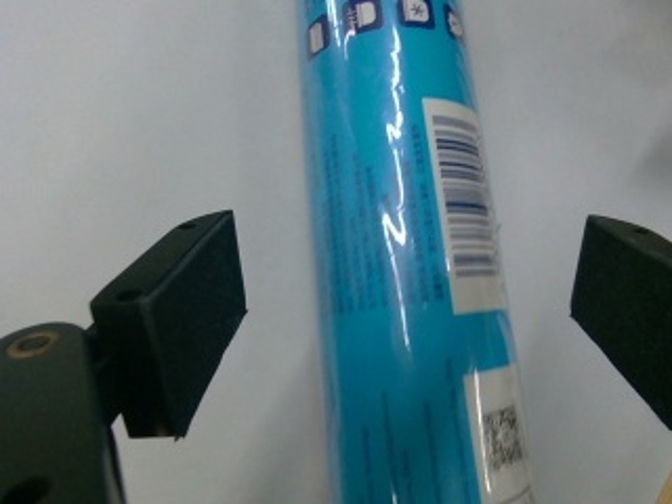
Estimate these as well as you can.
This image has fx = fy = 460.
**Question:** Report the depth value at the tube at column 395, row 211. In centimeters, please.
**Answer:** 12.0 centimetres.

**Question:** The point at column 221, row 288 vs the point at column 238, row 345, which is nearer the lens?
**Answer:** The point at column 221, row 288.

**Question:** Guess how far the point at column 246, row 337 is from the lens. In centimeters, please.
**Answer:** 17.3 centimetres.

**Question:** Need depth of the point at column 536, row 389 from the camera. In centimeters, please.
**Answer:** 16.3 centimetres.

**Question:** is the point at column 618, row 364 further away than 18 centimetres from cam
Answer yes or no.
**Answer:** No.

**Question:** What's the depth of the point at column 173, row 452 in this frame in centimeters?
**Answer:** 16.8 centimetres.

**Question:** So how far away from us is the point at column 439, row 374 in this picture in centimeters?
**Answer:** 11.0 centimetres.

